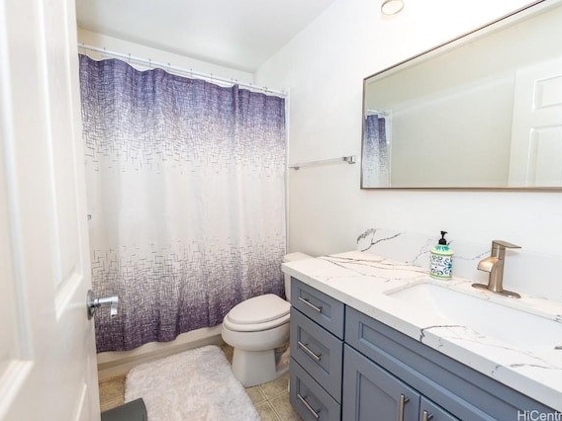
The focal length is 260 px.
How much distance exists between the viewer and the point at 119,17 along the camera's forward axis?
67.6 inches

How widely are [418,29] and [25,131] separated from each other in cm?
150

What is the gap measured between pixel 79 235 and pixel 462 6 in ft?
5.16

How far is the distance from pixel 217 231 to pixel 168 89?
103cm

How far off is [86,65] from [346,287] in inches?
71.8

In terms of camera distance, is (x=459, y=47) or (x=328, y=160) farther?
(x=328, y=160)

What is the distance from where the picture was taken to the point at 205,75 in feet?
6.07

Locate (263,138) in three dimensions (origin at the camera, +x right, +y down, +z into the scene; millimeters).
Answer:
(-137, -573, 2065)

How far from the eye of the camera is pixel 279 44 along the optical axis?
2053 millimetres

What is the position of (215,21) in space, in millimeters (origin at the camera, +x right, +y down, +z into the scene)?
(-447, -1289, 1761)

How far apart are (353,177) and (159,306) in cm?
155

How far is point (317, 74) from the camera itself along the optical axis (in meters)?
1.79

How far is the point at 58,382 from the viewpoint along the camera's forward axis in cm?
43

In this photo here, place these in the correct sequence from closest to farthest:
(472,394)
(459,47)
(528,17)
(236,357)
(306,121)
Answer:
1. (472,394)
2. (528,17)
3. (459,47)
4. (236,357)
5. (306,121)

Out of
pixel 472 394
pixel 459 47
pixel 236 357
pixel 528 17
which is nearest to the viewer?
pixel 472 394

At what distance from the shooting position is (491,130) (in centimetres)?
100

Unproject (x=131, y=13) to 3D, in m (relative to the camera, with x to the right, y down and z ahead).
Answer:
(-0.97, -1.28, 1.68)

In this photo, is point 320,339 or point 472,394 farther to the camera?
point 320,339

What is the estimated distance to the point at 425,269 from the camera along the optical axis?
3.92ft

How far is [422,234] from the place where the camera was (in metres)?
1.22

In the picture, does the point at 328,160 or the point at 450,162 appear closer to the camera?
the point at 450,162

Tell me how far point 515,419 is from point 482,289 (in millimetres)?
499

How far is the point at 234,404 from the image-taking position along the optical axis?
144 cm
